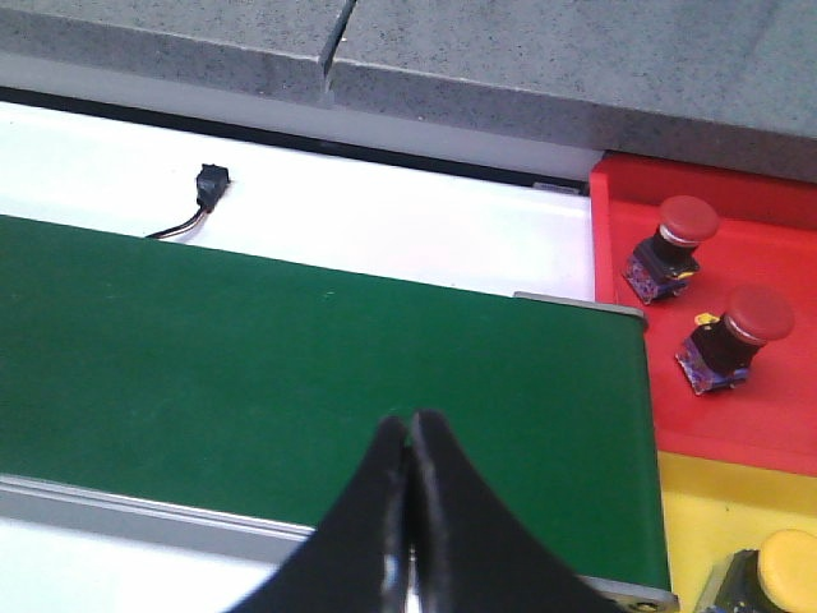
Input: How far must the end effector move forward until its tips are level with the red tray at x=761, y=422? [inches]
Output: 9.9 inches.
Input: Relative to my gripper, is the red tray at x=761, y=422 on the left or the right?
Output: Right.
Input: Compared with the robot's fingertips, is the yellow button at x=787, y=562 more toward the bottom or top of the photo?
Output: Bottom.
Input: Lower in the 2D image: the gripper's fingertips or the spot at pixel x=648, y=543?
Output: The spot at pixel x=648, y=543.
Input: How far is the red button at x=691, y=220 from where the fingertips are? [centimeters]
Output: 34.6 centimeters.
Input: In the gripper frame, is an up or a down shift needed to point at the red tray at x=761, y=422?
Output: Down.
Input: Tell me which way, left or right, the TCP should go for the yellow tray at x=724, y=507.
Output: Right.
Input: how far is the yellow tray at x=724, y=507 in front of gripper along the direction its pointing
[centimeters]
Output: 20.4 centimeters.
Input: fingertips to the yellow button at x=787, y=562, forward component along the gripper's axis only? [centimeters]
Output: 12.1 centimeters.
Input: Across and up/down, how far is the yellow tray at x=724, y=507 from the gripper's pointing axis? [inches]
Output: Right 7.1 inches, down 6.9 inches.
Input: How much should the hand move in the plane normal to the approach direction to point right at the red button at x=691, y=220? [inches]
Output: Right 7.0 inches, down 1.1 inches.
